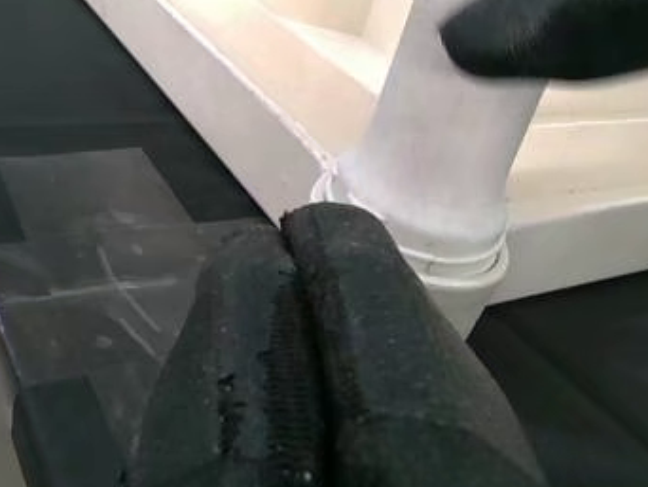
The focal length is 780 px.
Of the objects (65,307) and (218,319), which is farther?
(65,307)

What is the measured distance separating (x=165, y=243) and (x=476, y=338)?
0.311ft

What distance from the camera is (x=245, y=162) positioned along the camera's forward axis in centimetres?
25.8

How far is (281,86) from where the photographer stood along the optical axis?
263 millimetres

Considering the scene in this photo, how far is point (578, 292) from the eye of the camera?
0.27 metres

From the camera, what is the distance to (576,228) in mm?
249

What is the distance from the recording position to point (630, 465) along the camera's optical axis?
20.7 centimetres

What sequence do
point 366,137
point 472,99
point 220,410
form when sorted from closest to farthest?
point 220,410 < point 472,99 < point 366,137

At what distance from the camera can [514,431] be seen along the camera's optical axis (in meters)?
0.07

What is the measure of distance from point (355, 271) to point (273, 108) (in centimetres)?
17.9

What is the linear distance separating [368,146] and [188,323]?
131mm

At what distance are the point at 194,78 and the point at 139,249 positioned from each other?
8.8 cm

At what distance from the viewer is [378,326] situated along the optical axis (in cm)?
6.9

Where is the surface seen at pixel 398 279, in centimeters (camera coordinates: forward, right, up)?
(7.7, 0.7, -0.3)

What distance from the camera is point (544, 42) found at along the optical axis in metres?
0.13

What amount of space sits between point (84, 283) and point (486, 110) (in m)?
0.11

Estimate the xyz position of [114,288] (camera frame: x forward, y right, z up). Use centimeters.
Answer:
(19.9, -5.5, -1.2)

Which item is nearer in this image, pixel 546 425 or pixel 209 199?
pixel 546 425

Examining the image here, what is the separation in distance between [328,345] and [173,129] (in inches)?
8.87

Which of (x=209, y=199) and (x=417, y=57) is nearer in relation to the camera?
(x=417, y=57)

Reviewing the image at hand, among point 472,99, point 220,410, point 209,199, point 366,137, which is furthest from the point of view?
point 209,199

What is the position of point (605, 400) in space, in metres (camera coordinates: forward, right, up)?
(0.224, 0.077, -0.043)

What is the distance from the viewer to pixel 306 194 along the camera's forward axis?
0.768ft
